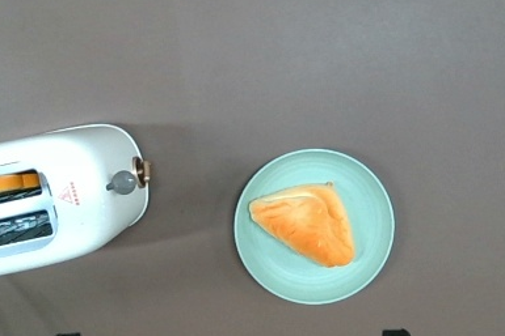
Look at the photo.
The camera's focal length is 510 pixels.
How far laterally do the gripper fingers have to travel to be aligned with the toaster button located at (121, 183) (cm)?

Left 13.9 centimeters.

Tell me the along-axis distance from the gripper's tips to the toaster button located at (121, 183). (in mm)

347 millimeters.

